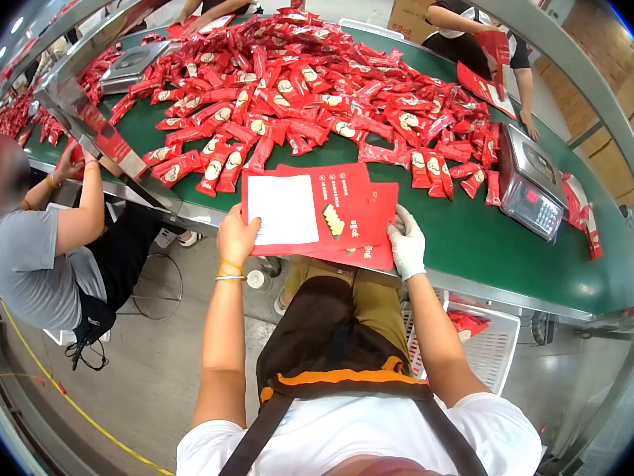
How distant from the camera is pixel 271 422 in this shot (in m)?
0.21

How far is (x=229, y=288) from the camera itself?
15.35 inches

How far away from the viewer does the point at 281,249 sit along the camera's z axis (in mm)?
492

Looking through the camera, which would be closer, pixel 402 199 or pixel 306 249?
pixel 306 249

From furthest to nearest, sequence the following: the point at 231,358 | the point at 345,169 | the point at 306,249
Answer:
the point at 345,169
the point at 306,249
the point at 231,358

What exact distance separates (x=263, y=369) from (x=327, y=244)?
29.5cm

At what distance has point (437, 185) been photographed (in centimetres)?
56.9

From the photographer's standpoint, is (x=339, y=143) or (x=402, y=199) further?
(x=339, y=143)

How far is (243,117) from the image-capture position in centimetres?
56.9

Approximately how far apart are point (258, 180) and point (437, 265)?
49.9cm

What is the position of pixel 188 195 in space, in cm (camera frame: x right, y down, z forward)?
(-31.4, -10.5, 52.9)

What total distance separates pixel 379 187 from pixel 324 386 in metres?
0.44

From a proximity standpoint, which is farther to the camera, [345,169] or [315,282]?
[315,282]

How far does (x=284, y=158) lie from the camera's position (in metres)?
0.59

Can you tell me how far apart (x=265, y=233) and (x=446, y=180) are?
46.9 cm

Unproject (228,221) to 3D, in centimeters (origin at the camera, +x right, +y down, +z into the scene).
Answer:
(-16.5, -3.1, 43.1)

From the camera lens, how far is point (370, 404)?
23.9 centimetres

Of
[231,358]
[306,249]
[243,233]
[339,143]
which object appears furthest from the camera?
[339,143]

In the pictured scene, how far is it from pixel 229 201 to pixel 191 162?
0.461 feet

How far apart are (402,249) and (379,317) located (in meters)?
0.21

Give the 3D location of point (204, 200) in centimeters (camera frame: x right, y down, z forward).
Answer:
(-26.4, -8.8, 52.6)

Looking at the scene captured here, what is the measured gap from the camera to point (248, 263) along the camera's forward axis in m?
1.10

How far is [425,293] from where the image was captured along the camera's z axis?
43.0 cm
